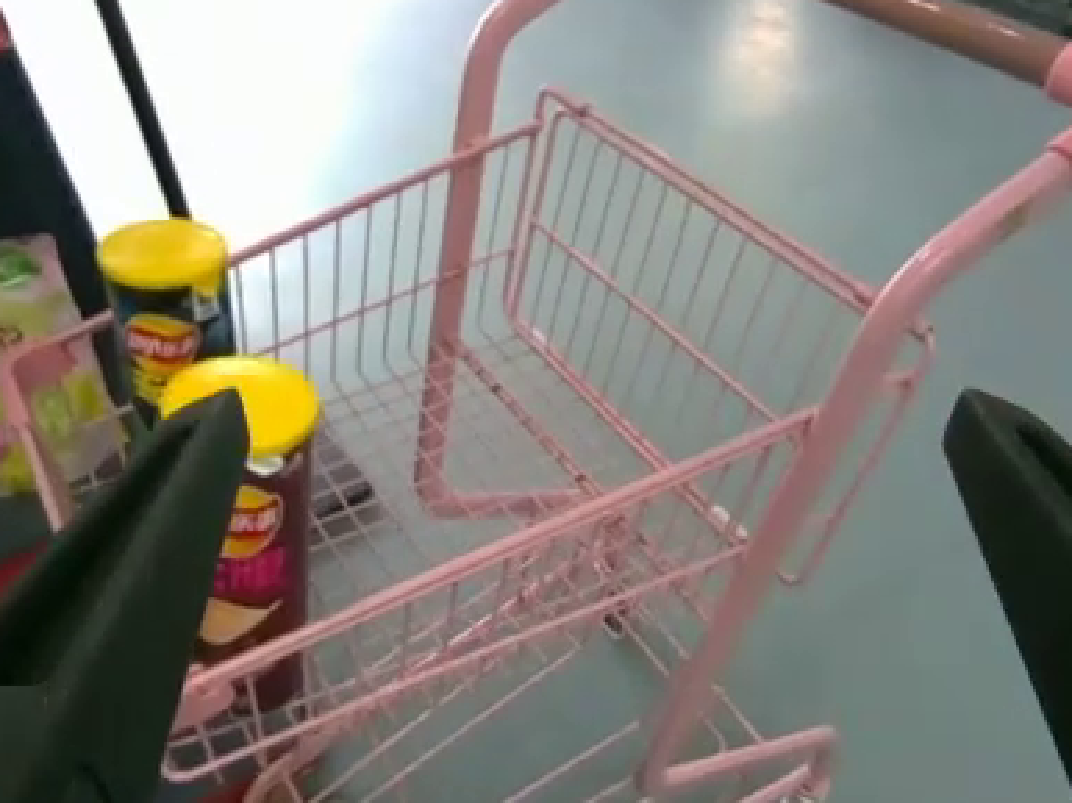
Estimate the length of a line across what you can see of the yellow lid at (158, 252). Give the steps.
Physical span ≈ 6.7 cm
Opposite edges: (98, 252), (226, 252)
Apparent span = 226 − 98 = 128 px
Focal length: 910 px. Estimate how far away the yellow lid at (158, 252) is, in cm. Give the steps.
Distance from the camera = focal length × physical span ÷ apparent span = 910 × 6.7 ÷ 128 = 47.6 cm
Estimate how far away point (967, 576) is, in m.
1.368
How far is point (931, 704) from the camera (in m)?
1.244
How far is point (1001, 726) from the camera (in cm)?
122.7
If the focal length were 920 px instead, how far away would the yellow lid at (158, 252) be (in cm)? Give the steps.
Distance from the camera = focal length × physical span ÷ apparent span = 920 × 6.7 ÷ 128 = 48.2 cm
